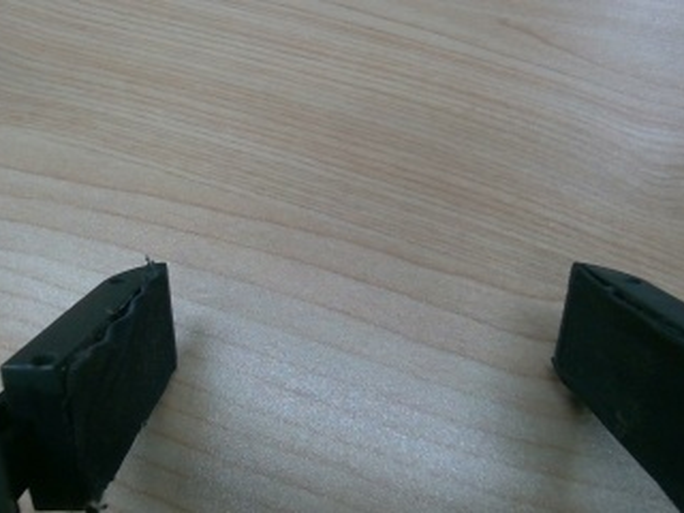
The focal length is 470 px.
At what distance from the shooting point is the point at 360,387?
9.8 cm

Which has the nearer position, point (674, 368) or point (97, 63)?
point (674, 368)

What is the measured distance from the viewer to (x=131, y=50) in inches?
5.77

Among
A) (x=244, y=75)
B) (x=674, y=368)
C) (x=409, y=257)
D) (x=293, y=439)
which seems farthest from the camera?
(x=244, y=75)

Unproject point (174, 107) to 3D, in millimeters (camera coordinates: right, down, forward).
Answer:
(-50, -44, 135)

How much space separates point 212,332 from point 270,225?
3.0cm

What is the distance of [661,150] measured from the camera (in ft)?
0.430

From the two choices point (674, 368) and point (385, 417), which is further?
point (385, 417)

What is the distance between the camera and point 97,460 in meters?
0.062

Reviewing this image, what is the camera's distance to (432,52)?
0.487 feet

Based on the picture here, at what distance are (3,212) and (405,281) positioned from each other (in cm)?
10.4

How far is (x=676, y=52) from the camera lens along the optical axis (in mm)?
151

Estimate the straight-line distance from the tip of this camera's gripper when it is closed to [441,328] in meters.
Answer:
0.021

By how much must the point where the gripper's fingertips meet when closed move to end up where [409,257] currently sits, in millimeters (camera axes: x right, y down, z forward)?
(11, -6, 0)

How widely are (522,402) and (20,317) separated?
112 mm

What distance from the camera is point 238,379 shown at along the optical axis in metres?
0.098

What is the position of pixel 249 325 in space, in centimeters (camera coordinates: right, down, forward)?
(-2.1, 1.6, 10.4)

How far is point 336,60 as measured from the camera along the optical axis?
14.6 centimetres

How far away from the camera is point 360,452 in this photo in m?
0.092

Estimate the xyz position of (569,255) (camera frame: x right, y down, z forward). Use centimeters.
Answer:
(5.5, 0.0, 11.4)

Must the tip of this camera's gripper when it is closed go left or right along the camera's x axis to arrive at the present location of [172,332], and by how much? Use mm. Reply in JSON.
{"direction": "left", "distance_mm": 40}

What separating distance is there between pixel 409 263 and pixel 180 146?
7.1cm

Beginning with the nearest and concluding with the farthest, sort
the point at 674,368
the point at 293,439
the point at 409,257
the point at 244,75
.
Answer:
the point at 674,368 < the point at 293,439 < the point at 409,257 < the point at 244,75

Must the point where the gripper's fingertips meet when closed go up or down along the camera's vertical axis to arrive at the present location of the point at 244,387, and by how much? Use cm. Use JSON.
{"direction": "down", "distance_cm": 2.1}

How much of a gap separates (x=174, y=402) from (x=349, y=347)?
0.126 feet

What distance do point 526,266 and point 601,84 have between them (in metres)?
0.072

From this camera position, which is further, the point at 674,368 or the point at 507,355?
the point at 507,355
